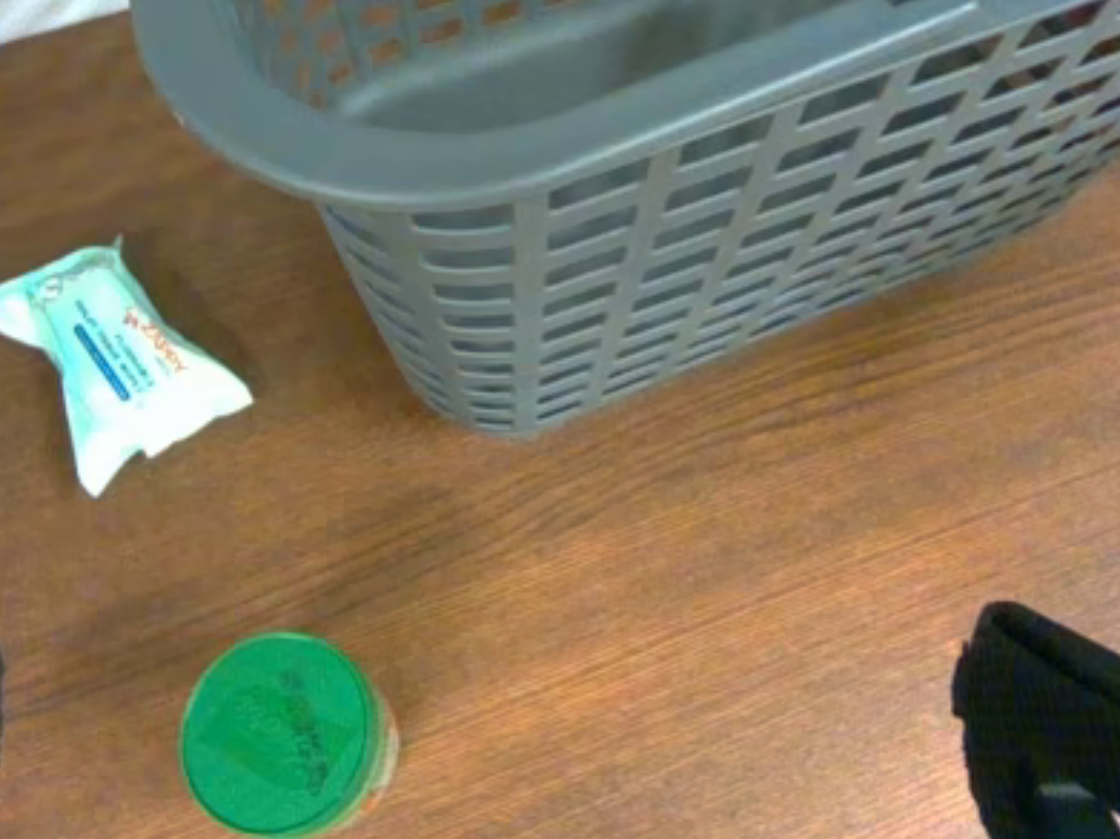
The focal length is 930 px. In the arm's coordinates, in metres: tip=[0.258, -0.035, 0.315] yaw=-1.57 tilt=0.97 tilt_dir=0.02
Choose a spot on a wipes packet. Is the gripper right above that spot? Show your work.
Wipes packet: pixel (150, 388)
Spot straight below the gripper: (527, 804)
Offset right in the picture ~ -0.178 m
Offset up in the picture ~ 0.174 m
Picture right, in the arm's axes = (cos(yaw), sin(yaw)) = (cos(-1.57), sin(-1.57)) = (0.001, -1.000)
Picture up, in the arm's axes = (-sin(yaw), cos(yaw)) = (1.000, 0.001)
Move = offset right * picture right + offset up * picture up = -0.178 * (0.001, -1.000) + 0.174 * (1.000, 0.001) = (0.174, 0.178) m
New position = tip + move = (0.258, -0.035) + (0.174, 0.178) = (0.432, 0.143) m
Distance to move = sqrt(0.174**2 + 0.178**2) = 0.249 m
Lined up (within 0.02 m)? 0.249 >= 0.02, so no
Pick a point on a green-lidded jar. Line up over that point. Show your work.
Green-lidded jar: pixel (290, 743)
Spot straight below the gripper: (527, 804)
Offset right in the picture ~ -0.079 m
Offset up in the picture ~ 0.015 m
Picture right, in the arm's axes = (cos(yaw), sin(yaw)) = (cos(-1.57), sin(-1.57)) = (0.001, -1.000)
Picture up, in the arm's axes = (-sin(yaw), cos(yaw)) = (1.000, 0.001)
Move = offset right * picture right + offset up * picture up = -0.079 * (0.001, -1.000) + 0.015 * (1.000, 0.001) = (0.015, 0.079) m
New position = tip + move = (0.258, -0.035) + (0.015, 0.079) = (0.273, 0.044) m
Distance to move = sqrt(0.015**2 + 0.079**2) = 0.080 m
Lined up before moving (within 0.02 m)? 0.080 >= 0.02, so no
